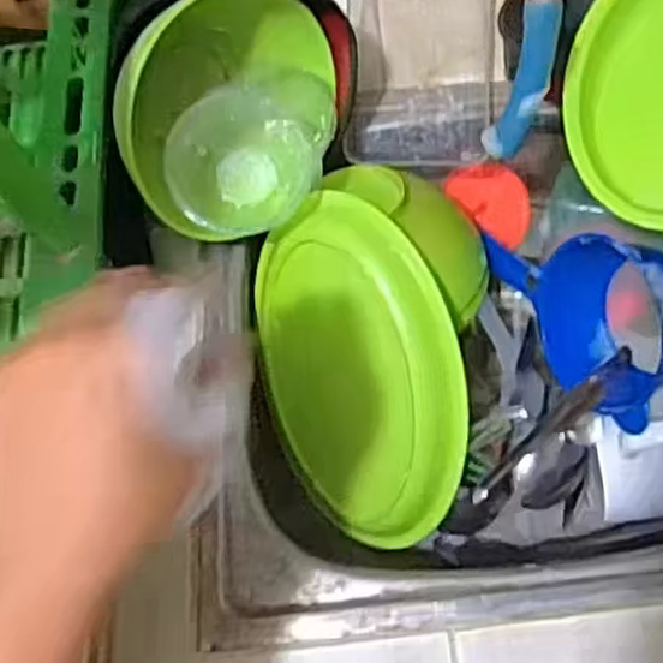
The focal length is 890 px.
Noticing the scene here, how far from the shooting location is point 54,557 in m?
0.313

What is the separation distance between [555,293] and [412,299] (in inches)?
4.50

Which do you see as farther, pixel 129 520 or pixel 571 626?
pixel 571 626

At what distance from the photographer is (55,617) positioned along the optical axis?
1.039 feet

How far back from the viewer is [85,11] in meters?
0.611

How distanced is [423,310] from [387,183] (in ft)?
0.353

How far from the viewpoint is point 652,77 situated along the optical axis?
0.537m

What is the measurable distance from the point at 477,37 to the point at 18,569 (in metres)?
0.551

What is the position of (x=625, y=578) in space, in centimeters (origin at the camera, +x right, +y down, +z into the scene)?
(18.1, 14.8, 56.1)

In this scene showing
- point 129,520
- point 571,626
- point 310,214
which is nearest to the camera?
point 129,520

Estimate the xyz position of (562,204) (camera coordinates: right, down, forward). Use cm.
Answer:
(16.9, -9.2, 62.7)

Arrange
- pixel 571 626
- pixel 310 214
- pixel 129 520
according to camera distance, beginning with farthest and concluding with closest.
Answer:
1. pixel 310 214
2. pixel 571 626
3. pixel 129 520

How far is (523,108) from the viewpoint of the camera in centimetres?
49.6

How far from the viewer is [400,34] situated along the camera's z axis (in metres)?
0.705

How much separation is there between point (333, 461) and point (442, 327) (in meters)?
0.119

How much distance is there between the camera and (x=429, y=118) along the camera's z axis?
0.679 m

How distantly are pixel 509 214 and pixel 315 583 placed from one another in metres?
0.341

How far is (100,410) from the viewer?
1.048 feet

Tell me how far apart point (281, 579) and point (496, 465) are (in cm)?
15.8

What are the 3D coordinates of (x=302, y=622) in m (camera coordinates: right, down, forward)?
(-0.015, 0.167, 0.564)

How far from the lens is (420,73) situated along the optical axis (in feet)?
2.275

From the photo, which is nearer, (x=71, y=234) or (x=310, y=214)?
(x=71, y=234)

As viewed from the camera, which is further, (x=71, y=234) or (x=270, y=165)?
(x=270, y=165)
